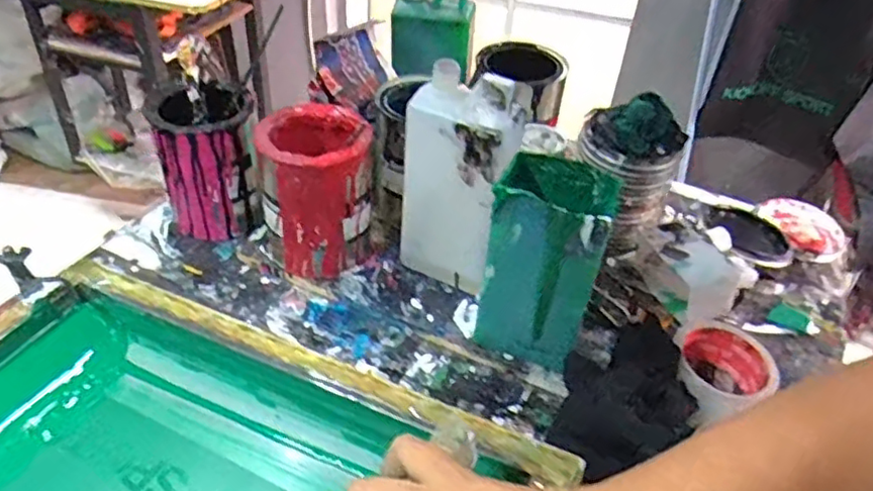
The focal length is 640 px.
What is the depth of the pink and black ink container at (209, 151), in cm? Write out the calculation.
Edge pixels: (207, 80), (207, 242)
Actual size: about 17.8 cm
Size in the image = 242 - 80 = 162 px
Depth = focal length * actual size / size in the image = 640 * 17.8 / 162 = 70.3 cm
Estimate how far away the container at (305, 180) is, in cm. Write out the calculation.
Edge pixels: (313, 102), (313, 279)
Actual size: about 18.3 cm
Size in the image = 279 - 102 = 177 px
Depth = focal length * actual size / size in the image = 640 * 18.3 / 177 = 66.2 cm
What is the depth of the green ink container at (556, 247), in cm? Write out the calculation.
Edge pixels: (570, 159), (509, 355)
Actual size: about 17.9 cm
Size in the image = sqrt((570 - 509)^2 + (355 - 159)^2) = 205 px
Depth = focal length * actual size / size in the image = 640 * 17.9 / 205 = 55.9 cm
